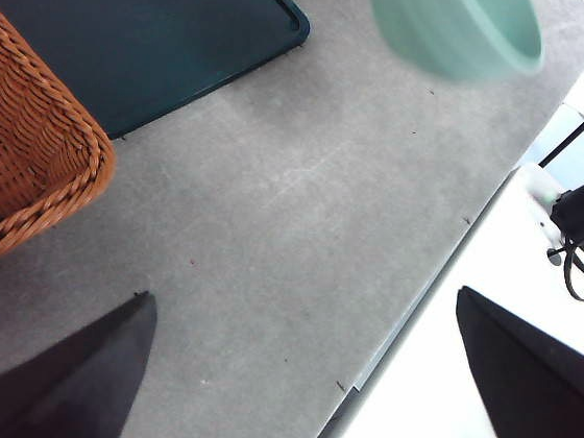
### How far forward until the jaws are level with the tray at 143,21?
roughly 0.338 meters

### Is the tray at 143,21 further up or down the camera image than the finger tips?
up

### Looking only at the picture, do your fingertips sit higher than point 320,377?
yes

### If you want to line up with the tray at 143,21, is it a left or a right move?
left

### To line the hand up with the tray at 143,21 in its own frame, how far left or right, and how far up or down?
left: 0.146 meters, up: 0.062 meters

